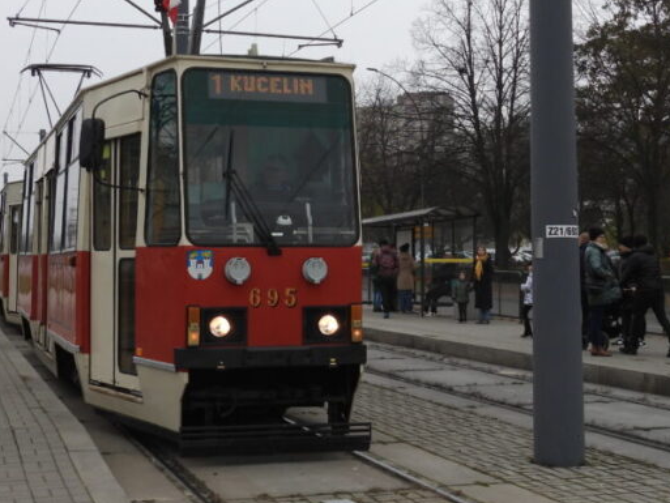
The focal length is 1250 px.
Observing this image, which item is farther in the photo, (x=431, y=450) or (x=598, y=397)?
(x=598, y=397)

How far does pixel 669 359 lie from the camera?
53.3 ft

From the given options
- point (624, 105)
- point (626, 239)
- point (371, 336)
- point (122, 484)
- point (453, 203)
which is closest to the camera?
point (122, 484)

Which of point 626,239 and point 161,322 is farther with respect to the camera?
point 626,239

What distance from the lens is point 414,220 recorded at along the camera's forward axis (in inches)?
1056

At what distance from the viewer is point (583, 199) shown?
156ft

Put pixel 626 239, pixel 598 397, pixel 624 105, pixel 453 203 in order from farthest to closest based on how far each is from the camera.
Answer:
1. pixel 453 203
2. pixel 624 105
3. pixel 626 239
4. pixel 598 397

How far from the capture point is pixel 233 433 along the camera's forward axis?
30.6ft

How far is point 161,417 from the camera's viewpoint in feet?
30.3

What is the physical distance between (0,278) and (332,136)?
69.5ft

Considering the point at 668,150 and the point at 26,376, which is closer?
the point at 26,376

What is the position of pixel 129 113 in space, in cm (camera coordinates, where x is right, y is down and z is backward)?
(-160, -108, -971)

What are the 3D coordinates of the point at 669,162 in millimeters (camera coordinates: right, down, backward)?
(11230, -2983, -41680)

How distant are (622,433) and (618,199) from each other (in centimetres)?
3666

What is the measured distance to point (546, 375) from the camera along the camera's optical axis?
894cm

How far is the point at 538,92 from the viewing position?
29.7 ft

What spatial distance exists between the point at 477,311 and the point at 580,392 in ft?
57.3

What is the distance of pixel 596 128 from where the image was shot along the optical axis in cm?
4155

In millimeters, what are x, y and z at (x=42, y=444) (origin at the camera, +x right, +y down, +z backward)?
(-2217, 1463, -9552)

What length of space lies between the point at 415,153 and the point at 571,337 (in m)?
39.7

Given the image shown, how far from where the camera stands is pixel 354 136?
960cm

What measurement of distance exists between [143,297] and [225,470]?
142 centimetres

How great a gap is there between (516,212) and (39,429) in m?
42.0
